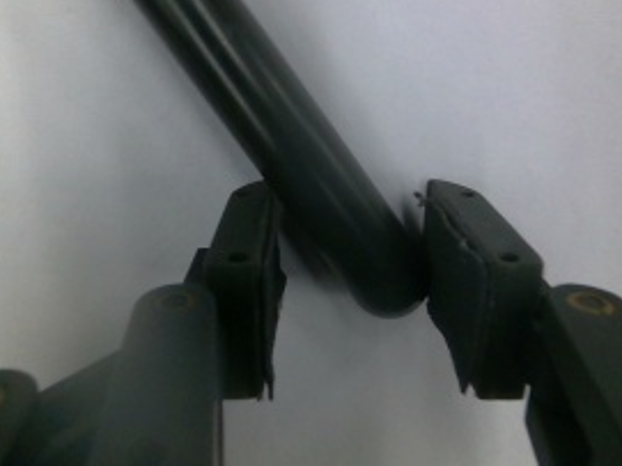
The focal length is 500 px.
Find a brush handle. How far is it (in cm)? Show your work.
Position in the image: (281, 122)
Edges: (225, 124), (294, 74)
Apparent span = √((294 − 225)² + (124 − 74)²) = 85 px
Real span ≈ 1.4 cm
Depth = focal length × real span ÷ apparent span = 500 × 1.4 ÷ 85 = 8.2 cm
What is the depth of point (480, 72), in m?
0.102
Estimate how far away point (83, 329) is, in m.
0.114
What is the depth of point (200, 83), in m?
0.084
